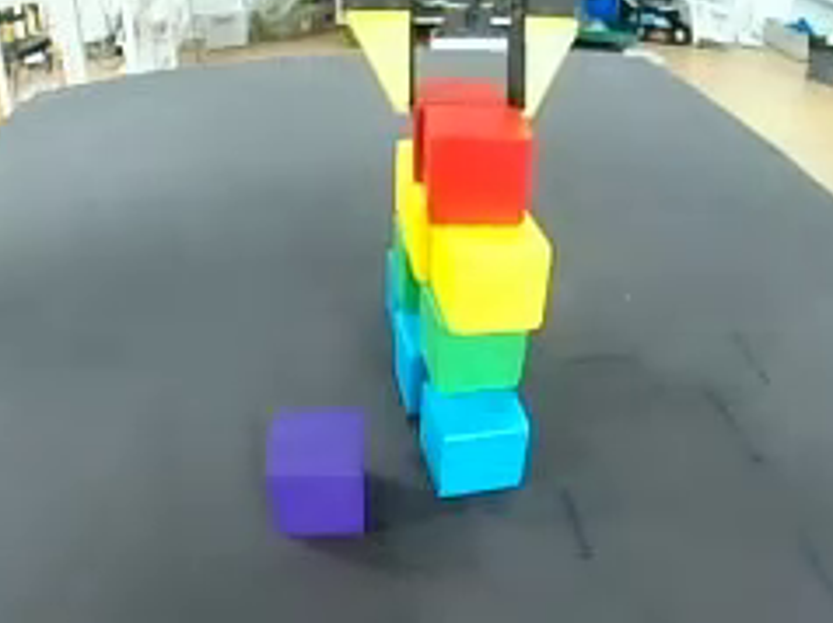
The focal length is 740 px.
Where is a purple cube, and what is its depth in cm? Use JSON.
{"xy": [316, 449], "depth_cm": 23.2}
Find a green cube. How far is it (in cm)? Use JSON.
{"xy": [467, 362], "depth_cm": 24.1}
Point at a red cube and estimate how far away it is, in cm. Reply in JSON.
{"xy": [474, 145], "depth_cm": 20.5}
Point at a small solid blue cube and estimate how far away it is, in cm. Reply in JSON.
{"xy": [474, 432], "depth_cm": 24.1}
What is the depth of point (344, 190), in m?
0.444
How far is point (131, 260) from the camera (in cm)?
38.3
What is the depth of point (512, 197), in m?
0.215
